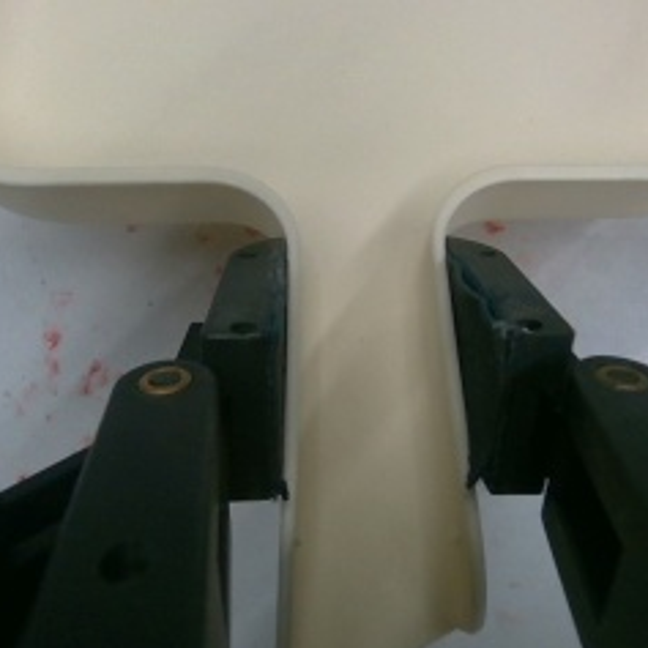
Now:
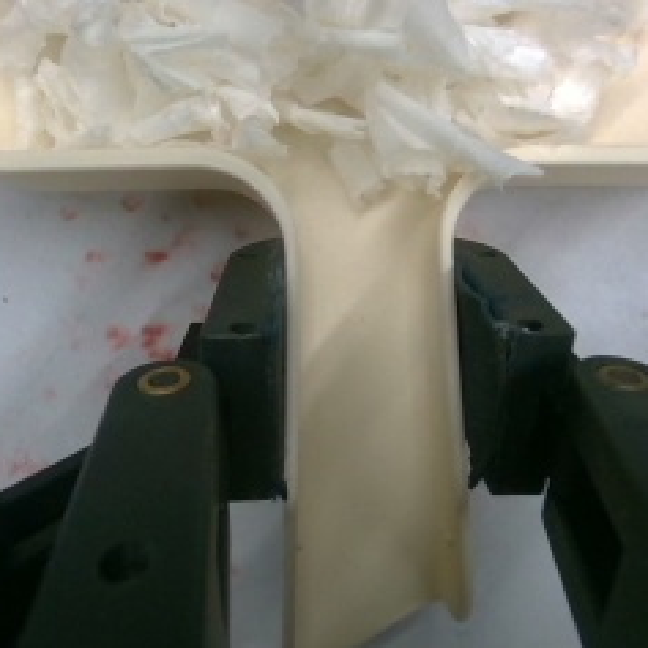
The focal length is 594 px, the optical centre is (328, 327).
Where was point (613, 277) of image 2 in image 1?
[634, 299]
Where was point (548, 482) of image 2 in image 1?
on the gripper
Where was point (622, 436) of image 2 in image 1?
on the gripper
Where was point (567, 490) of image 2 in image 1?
on the gripper
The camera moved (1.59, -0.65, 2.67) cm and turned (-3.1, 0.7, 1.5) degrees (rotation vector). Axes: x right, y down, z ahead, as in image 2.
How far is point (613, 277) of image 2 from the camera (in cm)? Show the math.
Match in image 1: (634, 299)
Lens distortion: small
Corrected for the turn = (634, 299) rotated by (3.1, -0.7, -1.5) degrees = (625, 259)
Parallax in y = 259 − 277 = -18 px
Pixels from centre = 259 − 327 = -68 px
Depth = (focal length × move down − pixels from centre × move ahead) / parallax = (594 × (-0.65) − (-68) × 2.67) / (-18) = (-386.1 − (-181.56)) / (-18) = -204.54 / (-18) = 11.4 cm
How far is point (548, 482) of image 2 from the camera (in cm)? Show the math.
Match in image 1: it moves with the camera, so can't triangulate
Depth ≈ 7.5 cm
